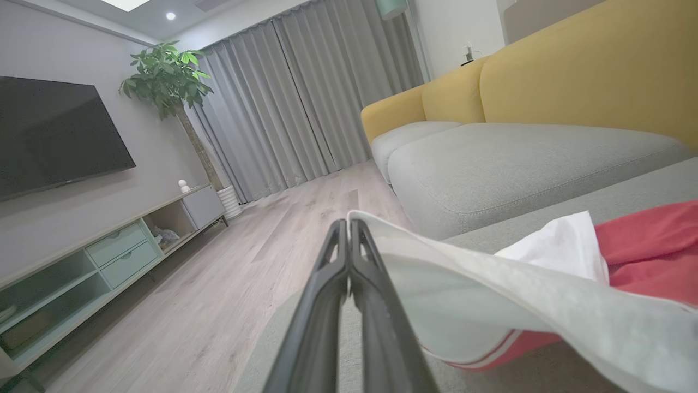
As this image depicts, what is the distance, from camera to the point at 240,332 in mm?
1039

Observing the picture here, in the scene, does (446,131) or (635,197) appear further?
(446,131)

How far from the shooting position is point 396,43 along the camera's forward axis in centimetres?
325.0

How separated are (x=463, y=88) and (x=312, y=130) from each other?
7.487 ft

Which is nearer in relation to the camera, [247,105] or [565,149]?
[565,149]

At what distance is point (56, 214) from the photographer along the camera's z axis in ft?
5.182

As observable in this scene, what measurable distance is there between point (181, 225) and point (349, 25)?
292.0 centimetres

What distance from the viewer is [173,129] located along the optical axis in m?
2.898

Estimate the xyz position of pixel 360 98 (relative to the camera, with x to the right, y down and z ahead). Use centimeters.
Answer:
(15.6, -142.0, 343.3)

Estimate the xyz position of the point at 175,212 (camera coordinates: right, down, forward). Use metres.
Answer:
(-1.494, 0.034, 2.283)

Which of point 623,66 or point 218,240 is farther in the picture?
point 218,240

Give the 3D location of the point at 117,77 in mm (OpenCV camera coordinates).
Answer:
(-2119, -1202, 2348)

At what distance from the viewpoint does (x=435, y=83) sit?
7.141 feet

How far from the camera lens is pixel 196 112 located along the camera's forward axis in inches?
134.80

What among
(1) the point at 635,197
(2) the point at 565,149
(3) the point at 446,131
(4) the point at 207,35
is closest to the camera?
(1) the point at 635,197

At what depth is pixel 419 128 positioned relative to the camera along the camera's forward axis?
197.1 cm

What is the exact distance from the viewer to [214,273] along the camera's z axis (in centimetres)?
170.5

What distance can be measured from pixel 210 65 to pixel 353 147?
81.55 inches

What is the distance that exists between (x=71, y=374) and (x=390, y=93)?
3677 millimetres

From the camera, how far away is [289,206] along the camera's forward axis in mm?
2671

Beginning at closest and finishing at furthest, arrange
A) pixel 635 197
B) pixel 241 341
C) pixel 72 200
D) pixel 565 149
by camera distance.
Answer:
1. pixel 635 197
2. pixel 565 149
3. pixel 241 341
4. pixel 72 200

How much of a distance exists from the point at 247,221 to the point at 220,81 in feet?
6.400

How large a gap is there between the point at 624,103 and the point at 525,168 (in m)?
0.390
